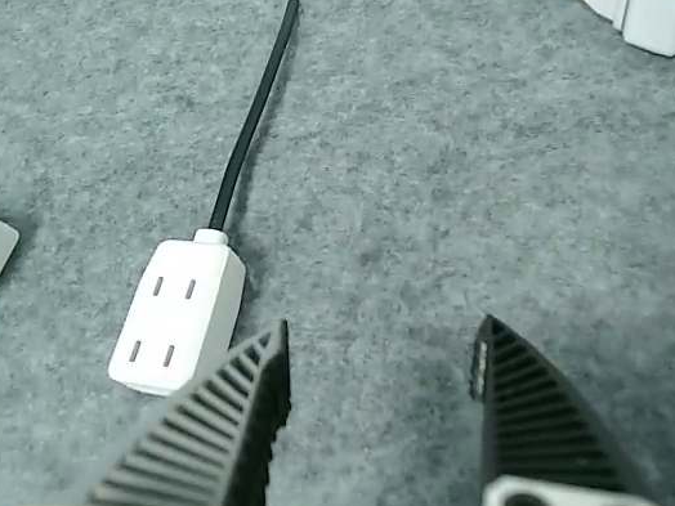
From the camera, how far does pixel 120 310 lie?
7.51 inches

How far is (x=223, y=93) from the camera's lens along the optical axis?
0.733 ft

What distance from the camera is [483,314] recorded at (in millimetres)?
168

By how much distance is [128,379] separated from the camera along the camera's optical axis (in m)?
0.163

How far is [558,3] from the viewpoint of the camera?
0.209 m

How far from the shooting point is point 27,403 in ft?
0.603

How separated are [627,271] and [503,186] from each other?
44 millimetres

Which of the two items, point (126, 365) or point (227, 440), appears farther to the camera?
point (126, 365)

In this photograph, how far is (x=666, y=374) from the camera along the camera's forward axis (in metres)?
0.152

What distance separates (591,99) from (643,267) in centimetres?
6.1

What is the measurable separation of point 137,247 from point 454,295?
108 mm

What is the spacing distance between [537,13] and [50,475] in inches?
8.72

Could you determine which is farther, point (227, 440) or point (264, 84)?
point (264, 84)

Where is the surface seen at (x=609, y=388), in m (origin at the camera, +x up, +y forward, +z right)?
(-0.035, 0.154, 0.071)

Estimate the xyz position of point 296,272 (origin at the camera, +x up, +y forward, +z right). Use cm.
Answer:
(-0.6, 18.5, -1.3)

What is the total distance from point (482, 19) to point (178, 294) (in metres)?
0.147

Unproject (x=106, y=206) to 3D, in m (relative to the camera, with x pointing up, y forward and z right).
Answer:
(0.017, 0.210, -0.083)

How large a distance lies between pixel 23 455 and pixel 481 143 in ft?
0.566

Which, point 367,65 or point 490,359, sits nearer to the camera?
point 490,359

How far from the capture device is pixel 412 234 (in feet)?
0.599

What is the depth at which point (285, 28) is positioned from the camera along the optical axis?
225 mm
